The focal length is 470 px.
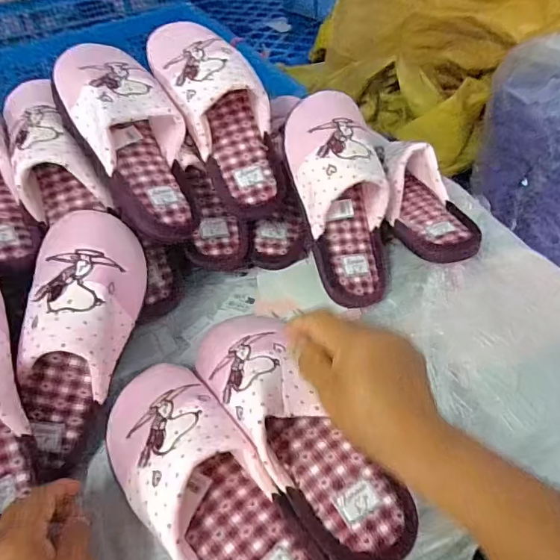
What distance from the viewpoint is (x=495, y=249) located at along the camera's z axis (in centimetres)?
55.3

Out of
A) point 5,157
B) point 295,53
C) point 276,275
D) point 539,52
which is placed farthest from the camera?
point 295,53

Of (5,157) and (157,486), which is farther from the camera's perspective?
(5,157)

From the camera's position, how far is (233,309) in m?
0.563

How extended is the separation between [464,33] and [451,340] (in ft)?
3.415

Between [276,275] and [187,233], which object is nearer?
[187,233]

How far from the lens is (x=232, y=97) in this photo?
57.2 cm

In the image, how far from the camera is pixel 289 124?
0.566 m

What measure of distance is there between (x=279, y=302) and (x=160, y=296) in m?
0.137

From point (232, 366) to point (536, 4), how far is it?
110.3 cm

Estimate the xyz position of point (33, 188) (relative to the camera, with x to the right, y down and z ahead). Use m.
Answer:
(-0.272, -0.101, 0.519)

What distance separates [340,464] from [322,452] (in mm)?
18

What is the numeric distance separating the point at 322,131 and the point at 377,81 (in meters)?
0.814

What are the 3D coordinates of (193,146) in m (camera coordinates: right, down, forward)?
(-0.103, -0.158, 0.556)

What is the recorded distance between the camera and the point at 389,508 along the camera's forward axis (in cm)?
36.9

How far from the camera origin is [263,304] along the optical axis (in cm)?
56.2

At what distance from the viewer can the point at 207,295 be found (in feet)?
1.921

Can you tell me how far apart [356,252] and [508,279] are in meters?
0.167

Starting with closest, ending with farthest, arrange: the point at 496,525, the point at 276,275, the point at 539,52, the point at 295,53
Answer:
1. the point at 496,525
2. the point at 276,275
3. the point at 539,52
4. the point at 295,53

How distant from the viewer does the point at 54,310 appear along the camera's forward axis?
0.407 meters

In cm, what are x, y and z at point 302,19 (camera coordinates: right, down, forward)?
(9.8, -112.0, 201.6)

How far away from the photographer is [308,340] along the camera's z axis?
0.351 metres

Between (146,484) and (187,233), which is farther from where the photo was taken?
(187,233)
